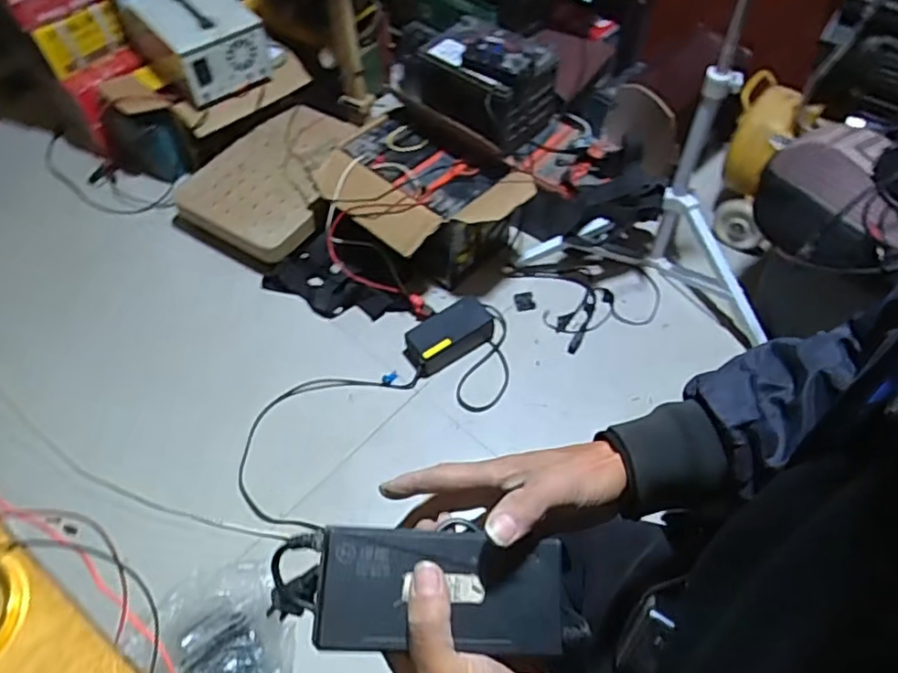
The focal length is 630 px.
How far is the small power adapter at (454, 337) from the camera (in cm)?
121.3
